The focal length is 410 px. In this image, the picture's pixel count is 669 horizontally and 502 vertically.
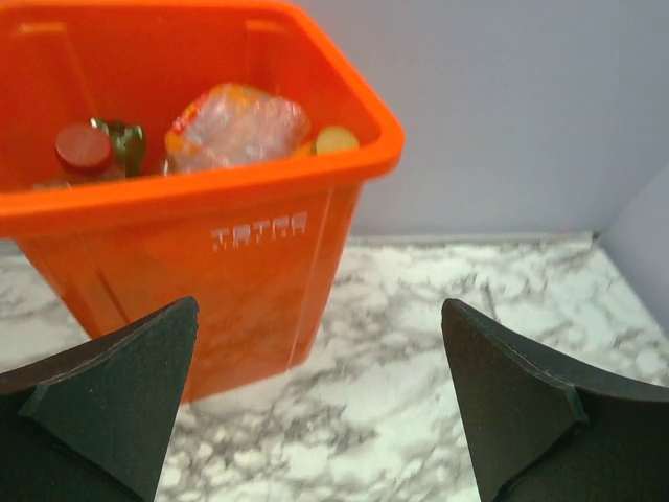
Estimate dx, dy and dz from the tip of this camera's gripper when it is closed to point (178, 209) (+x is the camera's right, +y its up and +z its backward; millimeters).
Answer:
(-91, 47, -100)

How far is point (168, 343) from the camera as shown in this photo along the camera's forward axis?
0.406ft

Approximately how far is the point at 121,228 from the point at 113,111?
271 millimetres

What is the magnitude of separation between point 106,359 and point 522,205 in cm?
80.4

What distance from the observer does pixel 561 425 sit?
0.231ft

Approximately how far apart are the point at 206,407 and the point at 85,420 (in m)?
0.485

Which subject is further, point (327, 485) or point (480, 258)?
point (480, 258)

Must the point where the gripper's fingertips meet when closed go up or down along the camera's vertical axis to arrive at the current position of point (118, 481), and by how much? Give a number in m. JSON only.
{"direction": "down", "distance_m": 0.035}

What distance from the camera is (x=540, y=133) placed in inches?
25.56

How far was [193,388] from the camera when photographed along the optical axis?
0.496m

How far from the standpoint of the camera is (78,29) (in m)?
0.395

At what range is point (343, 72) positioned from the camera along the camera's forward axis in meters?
0.364

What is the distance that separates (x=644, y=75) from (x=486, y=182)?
0.263m

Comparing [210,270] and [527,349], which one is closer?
[527,349]

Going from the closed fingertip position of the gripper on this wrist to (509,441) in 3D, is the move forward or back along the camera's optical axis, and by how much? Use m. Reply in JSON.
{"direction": "back", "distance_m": 0.057}

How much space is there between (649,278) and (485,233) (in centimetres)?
31.8

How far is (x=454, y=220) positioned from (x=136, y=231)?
2.042ft

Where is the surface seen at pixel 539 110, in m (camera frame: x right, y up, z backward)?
(0.306, 0.221, -0.615)

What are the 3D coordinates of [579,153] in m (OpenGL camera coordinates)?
(0.413, 0.176, -0.694)

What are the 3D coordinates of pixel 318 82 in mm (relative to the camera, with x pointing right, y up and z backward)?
(-19, 171, -402)

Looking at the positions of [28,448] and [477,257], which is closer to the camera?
[28,448]

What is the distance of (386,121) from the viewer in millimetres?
320

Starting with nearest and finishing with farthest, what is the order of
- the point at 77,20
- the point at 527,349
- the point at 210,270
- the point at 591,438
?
the point at 591,438, the point at 527,349, the point at 210,270, the point at 77,20

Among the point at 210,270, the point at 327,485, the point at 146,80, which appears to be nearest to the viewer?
the point at 210,270

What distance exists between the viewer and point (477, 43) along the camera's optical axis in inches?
20.55

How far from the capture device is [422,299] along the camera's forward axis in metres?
0.689

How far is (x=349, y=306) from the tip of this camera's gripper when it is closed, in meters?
0.514
